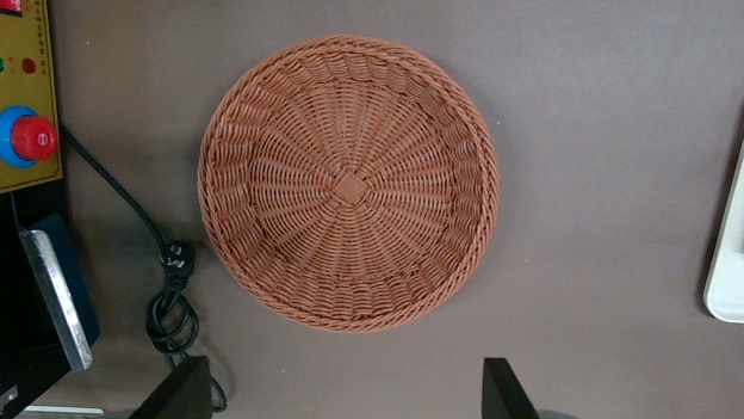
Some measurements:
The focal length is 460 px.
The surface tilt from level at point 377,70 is 60°.
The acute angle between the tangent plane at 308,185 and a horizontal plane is 2°.
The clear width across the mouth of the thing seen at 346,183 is 0.28 metres.
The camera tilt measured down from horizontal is 75°.
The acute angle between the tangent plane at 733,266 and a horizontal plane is 3°.
